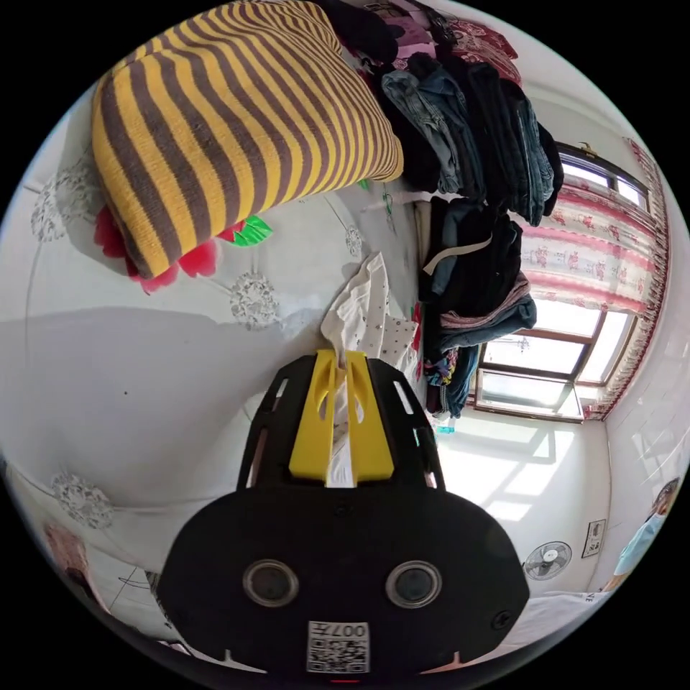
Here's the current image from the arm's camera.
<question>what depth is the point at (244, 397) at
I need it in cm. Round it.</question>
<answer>13 cm</answer>
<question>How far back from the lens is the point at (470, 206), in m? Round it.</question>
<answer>0.40 m</answer>
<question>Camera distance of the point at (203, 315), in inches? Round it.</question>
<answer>4 in</answer>
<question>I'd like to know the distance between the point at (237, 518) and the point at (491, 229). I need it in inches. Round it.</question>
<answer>27 in</answer>
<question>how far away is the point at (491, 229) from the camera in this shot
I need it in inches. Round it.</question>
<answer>16 in</answer>
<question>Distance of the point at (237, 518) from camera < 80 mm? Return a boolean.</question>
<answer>True</answer>
